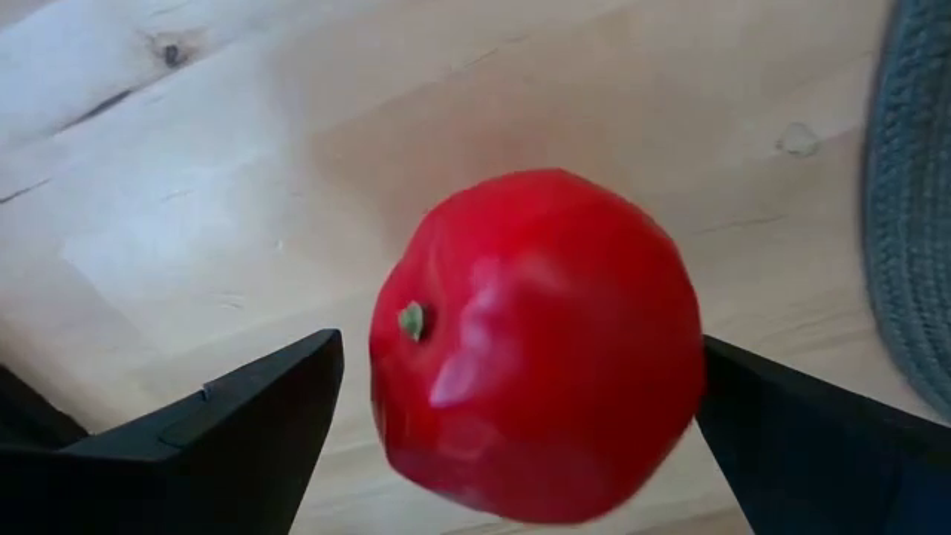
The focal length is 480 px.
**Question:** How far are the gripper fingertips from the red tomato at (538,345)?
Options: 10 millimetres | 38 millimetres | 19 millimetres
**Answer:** 38 millimetres

